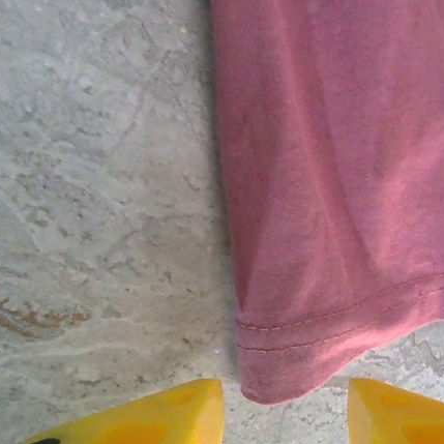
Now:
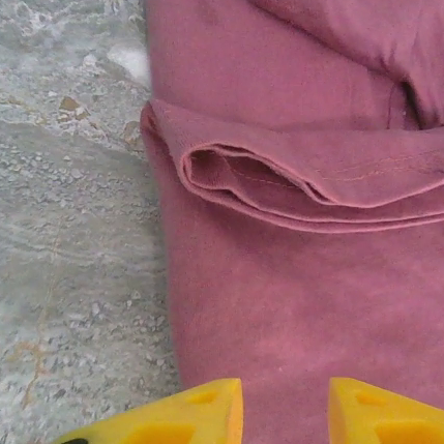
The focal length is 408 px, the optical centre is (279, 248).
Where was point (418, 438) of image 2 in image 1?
on the gripper
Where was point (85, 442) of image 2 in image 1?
on the gripper
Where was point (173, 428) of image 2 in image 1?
on the gripper
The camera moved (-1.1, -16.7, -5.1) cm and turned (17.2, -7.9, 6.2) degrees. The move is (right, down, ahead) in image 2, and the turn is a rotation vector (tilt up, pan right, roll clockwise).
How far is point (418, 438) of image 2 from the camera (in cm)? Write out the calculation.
In image 1: it moves with the camera, so can't triangulate
Depth ~ 7.1 cm
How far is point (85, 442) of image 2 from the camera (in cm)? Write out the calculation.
In image 1: it moves with the camera, so can't triangulate
Depth ~ 6.3 cm
